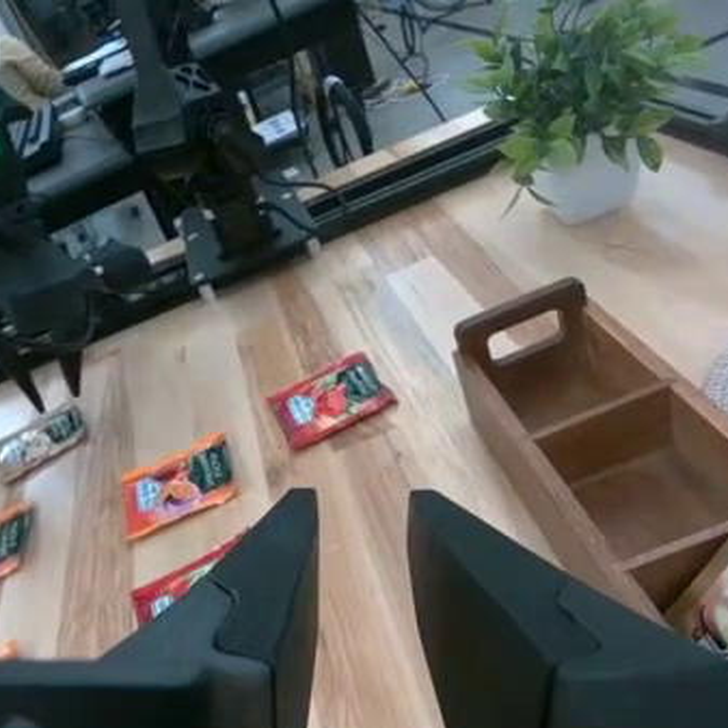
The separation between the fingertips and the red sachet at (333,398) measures 0.348 m.
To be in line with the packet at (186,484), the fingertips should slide 0.080 m to the left.
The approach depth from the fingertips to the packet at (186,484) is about 0.299 m.
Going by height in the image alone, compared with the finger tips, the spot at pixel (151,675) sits lower.
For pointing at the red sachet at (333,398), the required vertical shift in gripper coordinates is down.
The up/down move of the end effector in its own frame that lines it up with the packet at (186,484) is 0.154 m down.
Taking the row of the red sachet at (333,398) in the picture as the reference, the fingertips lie below it.
